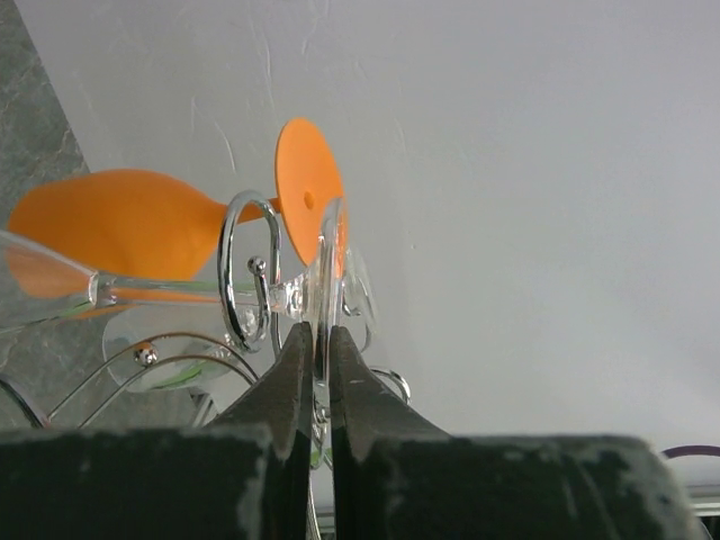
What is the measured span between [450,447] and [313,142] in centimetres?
21.6

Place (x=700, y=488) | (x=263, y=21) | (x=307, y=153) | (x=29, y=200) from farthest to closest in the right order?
(x=700, y=488) → (x=263, y=21) → (x=29, y=200) → (x=307, y=153)

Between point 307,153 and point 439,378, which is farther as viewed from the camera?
point 439,378

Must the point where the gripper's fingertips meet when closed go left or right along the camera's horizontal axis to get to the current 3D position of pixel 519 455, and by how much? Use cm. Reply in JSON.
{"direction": "right", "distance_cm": 2.1}

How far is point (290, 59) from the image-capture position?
0.545 meters

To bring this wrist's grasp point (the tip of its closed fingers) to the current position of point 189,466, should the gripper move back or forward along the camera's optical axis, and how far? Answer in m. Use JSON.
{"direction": "back", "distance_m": 0.118}

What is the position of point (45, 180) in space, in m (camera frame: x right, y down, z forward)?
(-0.335, -0.095, 0.496)

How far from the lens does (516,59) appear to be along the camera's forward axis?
20.95 inches

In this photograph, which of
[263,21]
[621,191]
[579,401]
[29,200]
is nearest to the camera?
[29,200]

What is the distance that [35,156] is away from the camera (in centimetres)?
48.7

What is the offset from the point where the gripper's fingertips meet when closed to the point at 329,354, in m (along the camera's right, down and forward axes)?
(0.003, 0.001, -0.033)

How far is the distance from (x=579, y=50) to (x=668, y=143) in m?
0.149

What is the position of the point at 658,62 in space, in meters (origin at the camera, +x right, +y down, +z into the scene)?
(0.312, -0.218, 0.525)

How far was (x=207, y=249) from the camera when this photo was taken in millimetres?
251

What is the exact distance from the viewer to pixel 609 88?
0.538m

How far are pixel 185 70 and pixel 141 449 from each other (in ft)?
1.998

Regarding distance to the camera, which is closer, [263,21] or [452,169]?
[263,21]

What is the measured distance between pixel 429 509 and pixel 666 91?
2.083 ft

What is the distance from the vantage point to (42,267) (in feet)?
0.521

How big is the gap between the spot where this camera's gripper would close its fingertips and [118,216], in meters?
0.147

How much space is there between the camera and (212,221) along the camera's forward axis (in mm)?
246

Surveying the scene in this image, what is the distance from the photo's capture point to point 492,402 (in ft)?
2.415

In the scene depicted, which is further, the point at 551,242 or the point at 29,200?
the point at 551,242

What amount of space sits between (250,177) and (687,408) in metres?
0.692

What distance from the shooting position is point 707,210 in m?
0.589

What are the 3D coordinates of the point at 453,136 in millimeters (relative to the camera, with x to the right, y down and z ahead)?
(108, -155, 571)

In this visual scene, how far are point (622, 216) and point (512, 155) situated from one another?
0.510ft
